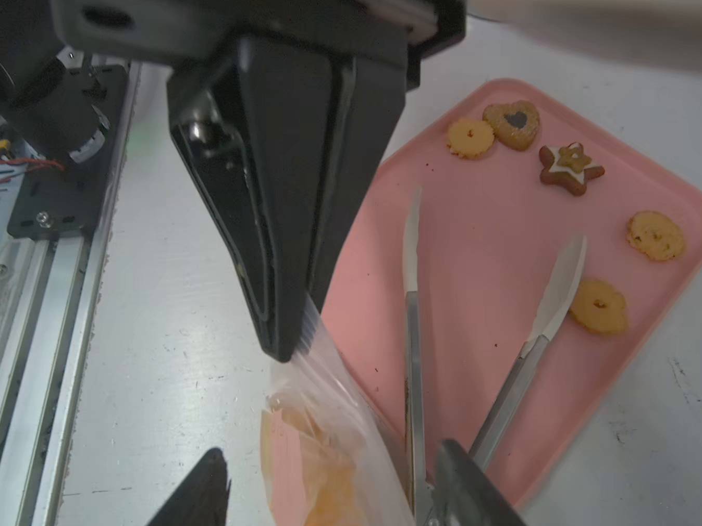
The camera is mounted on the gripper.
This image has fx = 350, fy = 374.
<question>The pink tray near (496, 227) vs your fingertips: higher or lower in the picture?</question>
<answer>higher</answer>
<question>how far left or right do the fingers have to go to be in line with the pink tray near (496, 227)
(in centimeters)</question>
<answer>right 15.3</answer>
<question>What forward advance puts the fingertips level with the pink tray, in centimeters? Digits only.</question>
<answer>21.4</answer>
